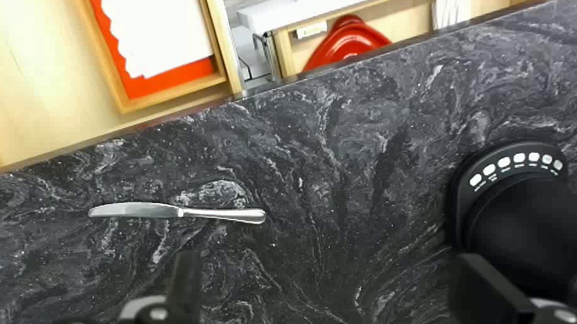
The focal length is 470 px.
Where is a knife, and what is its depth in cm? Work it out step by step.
Pixel: (176, 211)
Opposite edges: (92, 208), (265, 215)
Apparent size = sqrt((265 - 92)**2 + (215 - 208)**2) = 173 px
Physical size ~ 22.5 cm
Depth = focal length * physical size / apparent size = 470 * 22.5 / 173 = 61.1 cm
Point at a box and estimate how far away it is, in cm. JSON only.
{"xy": [173, 92], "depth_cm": 65.0}
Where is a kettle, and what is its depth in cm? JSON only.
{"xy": [522, 226], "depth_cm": 58.5}
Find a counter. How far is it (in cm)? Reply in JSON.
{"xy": [326, 167], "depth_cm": 61.4}
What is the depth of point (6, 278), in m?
0.62
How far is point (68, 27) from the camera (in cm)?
63.1
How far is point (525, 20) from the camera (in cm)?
56.7
